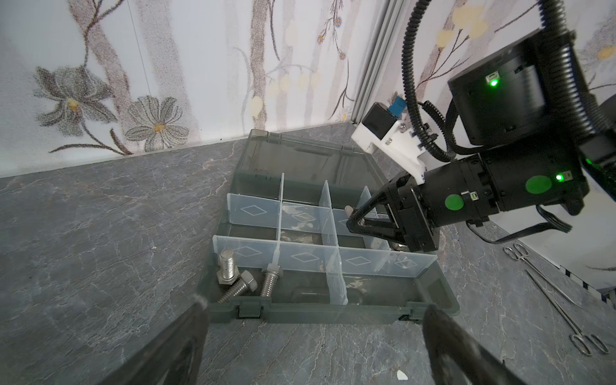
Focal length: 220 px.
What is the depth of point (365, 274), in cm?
30.4
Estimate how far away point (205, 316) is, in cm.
9.7
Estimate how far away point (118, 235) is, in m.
0.266
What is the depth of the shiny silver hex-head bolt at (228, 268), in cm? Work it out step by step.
Actual span ≈ 3.9 cm
Endpoints: (228, 248), (228, 284)
Apparent span = 284 - 248 = 36 px
Depth = focal length * actual span / apparent span = 220 * 3.9 / 36 = 23.8 cm
